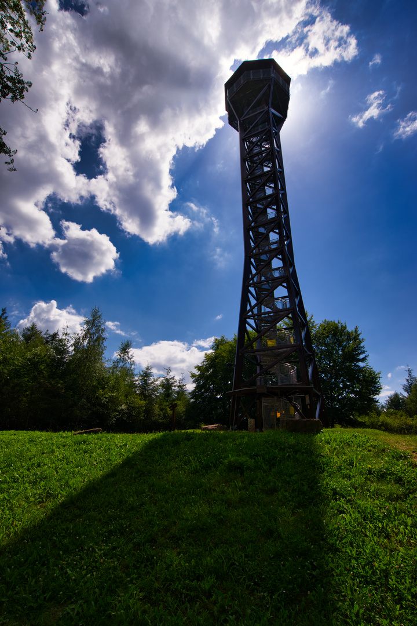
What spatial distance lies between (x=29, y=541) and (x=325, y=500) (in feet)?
15.9

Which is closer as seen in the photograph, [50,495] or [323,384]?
[50,495]

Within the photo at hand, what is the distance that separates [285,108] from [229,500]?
2757 cm

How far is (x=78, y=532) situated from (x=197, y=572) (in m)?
2.18

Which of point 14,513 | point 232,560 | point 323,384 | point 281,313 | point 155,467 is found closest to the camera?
point 232,560

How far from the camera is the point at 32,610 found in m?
3.11

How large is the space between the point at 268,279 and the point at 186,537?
48.0ft

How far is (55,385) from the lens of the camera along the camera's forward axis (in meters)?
22.1

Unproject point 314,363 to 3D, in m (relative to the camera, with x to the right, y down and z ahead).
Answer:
(6.28, 2.96, 16.09)

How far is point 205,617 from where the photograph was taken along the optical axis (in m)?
2.96

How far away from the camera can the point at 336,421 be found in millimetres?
24453

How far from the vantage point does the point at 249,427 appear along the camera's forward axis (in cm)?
1337

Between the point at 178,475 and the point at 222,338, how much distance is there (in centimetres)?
2789

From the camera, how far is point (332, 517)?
433 cm

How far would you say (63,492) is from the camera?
5.55 metres

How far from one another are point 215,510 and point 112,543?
5.45 ft

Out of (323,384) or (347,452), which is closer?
(347,452)

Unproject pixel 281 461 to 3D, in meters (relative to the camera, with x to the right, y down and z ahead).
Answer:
(1.68, 3.40, 6.26)

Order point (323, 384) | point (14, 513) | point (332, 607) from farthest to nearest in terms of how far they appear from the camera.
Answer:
point (323, 384), point (14, 513), point (332, 607)

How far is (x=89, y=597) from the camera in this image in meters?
3.24

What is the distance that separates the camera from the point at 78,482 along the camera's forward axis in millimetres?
5973

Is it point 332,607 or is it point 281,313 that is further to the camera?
point 281,313

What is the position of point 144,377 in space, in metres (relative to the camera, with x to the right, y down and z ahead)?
(-8.50, 8.58, 36.16)
